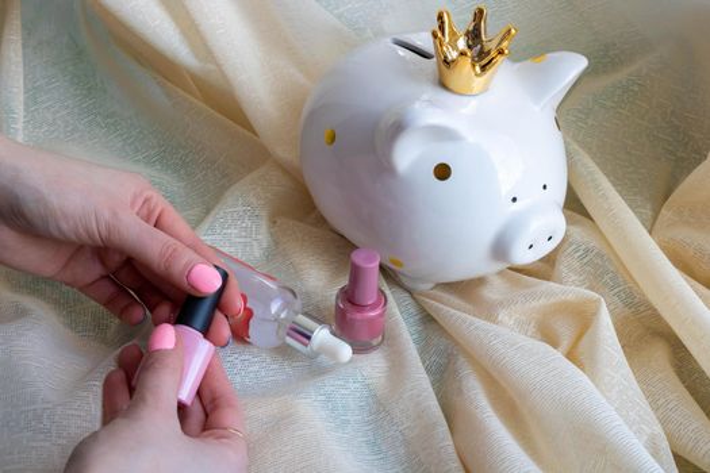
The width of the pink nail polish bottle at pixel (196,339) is 1.9 cm.
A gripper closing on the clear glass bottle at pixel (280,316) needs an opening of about 3.6 cm.
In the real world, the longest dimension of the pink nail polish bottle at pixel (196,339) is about 7.1 cm.
